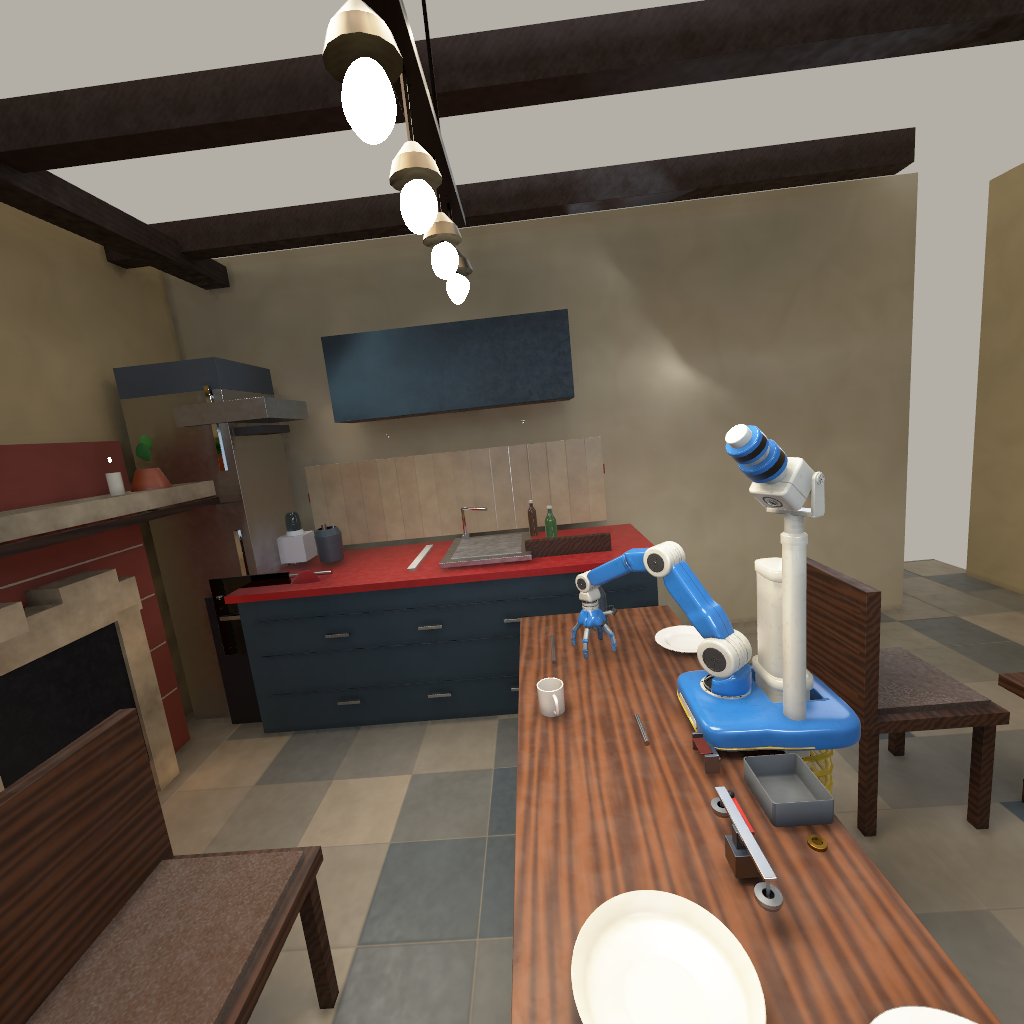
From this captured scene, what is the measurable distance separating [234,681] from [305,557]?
875mm

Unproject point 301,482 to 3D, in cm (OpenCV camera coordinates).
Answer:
(-162.1, -22.7, 373.3)

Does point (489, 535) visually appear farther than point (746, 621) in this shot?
No

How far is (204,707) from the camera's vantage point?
10.567 ft

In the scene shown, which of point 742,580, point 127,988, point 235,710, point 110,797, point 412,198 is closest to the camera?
point 412,198

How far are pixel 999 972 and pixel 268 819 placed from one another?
2.72m

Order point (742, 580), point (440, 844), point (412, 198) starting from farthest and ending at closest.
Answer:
point (742, 580) → point (440, 844) → point (412, 198)

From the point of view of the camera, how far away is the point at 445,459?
356.3cm

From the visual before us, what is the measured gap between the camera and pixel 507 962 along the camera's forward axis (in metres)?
1.57

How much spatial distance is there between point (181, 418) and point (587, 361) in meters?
2.63

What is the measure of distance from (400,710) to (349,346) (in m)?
2.32

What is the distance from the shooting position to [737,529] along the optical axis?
370.7cm

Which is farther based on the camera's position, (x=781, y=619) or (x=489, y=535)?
(x=489, y=535)

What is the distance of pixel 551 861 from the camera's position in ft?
3.32

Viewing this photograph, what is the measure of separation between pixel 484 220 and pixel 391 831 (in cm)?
334.6

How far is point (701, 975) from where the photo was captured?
773 millimetres

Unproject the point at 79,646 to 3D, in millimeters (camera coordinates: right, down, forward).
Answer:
(-1975, 614, 2214)

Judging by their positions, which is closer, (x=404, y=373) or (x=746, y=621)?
(x=404, y=373)

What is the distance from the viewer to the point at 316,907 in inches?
56.99

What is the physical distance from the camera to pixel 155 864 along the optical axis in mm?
1426

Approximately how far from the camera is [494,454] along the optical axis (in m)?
3.55

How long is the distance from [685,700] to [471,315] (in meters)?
2.96

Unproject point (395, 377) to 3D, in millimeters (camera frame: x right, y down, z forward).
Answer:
(-761, -879, 3168)
